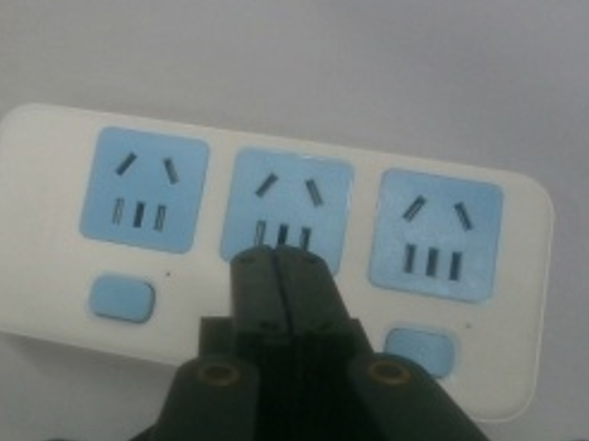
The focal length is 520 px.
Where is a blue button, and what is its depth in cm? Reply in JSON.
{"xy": [120, 293], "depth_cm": 14.7}
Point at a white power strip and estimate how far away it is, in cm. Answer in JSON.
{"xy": [128, 200], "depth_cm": 15.2}
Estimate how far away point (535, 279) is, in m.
0.140
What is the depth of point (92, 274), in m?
0.150
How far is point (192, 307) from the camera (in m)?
0.146
